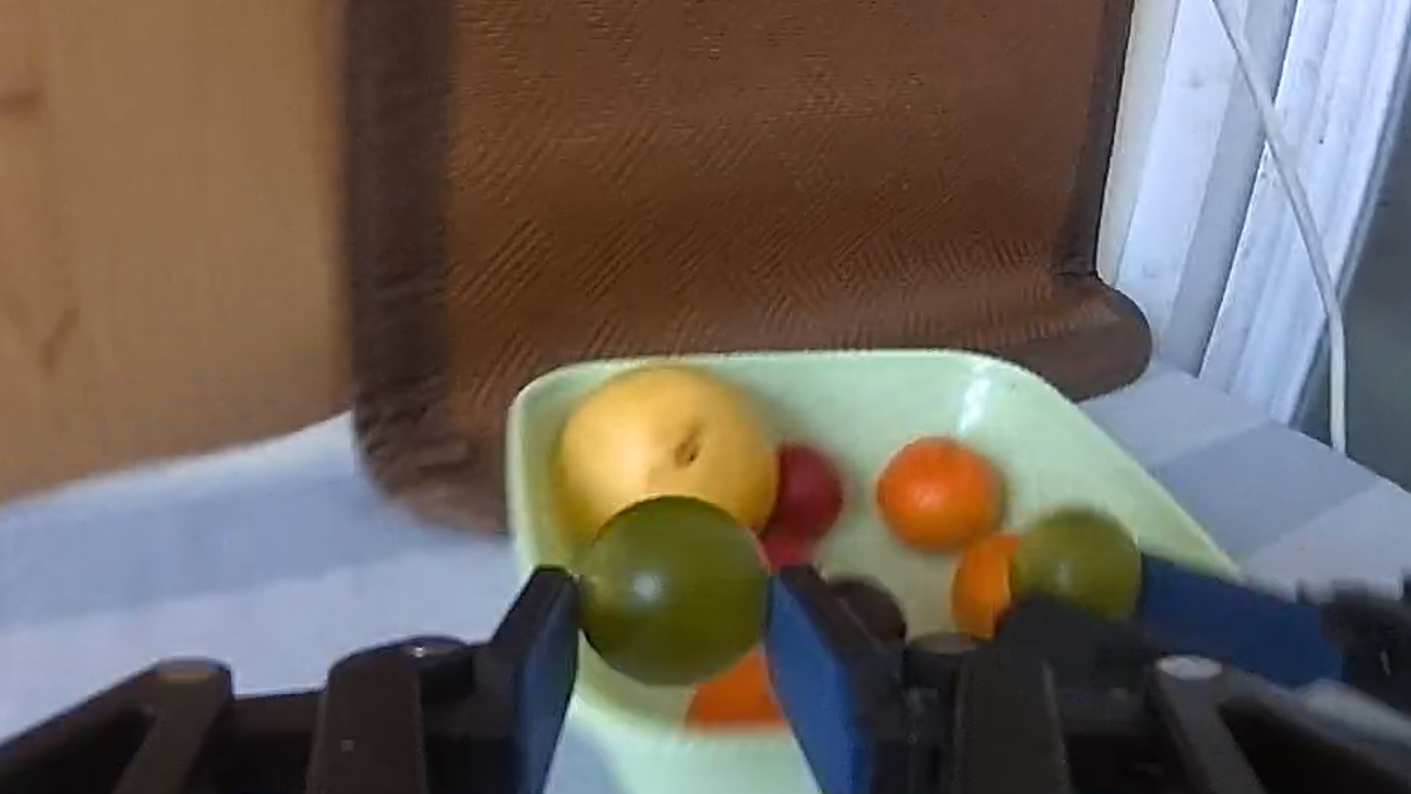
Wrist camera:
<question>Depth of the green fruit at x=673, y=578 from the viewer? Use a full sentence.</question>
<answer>The scene depth at the green fruit at x=673, y=578 is 14.4 cm.</answer>
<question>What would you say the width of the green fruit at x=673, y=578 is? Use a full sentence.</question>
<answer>Measured across, the green fruit at x=673, y=578 comes to 2.5 cm.</answer>
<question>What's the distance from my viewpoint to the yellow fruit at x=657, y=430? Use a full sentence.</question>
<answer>Seen from the camera, the yellow fruit at x=657, y=430 lies at a depth of 30.4 cm.</answer>
